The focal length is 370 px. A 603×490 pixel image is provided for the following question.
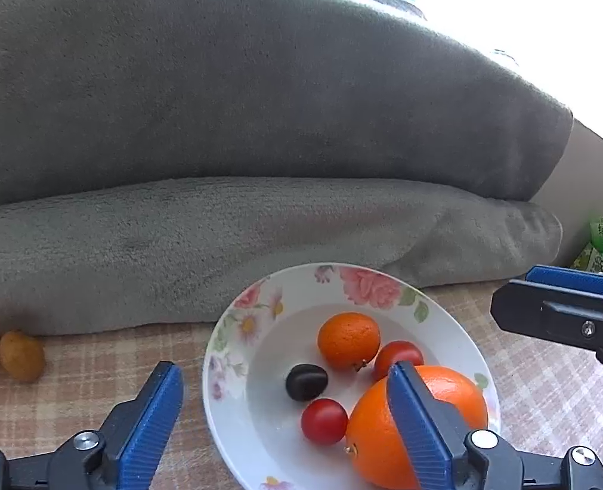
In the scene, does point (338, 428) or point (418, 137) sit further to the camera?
point (418, 137)

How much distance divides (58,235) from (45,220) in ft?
0.042

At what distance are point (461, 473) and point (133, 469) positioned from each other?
0.074 metres

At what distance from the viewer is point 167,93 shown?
177 millimetres

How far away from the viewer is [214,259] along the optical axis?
0.212 meters

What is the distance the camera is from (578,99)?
1459 mm

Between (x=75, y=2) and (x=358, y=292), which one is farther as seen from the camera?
(x=358, y=292)

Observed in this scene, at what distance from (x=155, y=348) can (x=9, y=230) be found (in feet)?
0.369

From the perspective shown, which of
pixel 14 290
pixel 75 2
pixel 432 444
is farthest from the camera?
pixel 14 290

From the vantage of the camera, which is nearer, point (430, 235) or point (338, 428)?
point (338, 428)

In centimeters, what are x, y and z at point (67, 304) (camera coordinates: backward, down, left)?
(-17.5, 3.2, 13.2)

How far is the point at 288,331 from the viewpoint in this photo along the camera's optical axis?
21.9 centimetres

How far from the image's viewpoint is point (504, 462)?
6.2 cm

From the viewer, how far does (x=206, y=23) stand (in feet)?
0.522

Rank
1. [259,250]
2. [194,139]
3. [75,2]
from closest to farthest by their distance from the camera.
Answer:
1. [75,2]
2. [194,139]
3. [259,250]

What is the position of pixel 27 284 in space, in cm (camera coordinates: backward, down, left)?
(-15.6, 1.9, 14.6)

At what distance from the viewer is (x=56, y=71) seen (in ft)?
0.459

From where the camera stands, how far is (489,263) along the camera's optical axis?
319 millimetres

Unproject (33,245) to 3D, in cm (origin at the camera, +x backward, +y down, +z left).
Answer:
(-15.7, -0.2, 14.1)

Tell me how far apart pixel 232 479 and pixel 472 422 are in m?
0.123

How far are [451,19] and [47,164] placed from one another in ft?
4.299

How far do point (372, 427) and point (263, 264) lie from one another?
12.3 centimetres

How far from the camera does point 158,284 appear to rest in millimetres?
194
